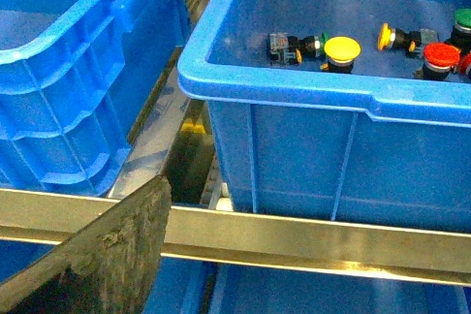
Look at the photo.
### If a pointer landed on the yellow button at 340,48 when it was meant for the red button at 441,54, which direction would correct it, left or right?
right

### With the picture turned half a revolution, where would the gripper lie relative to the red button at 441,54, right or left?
right

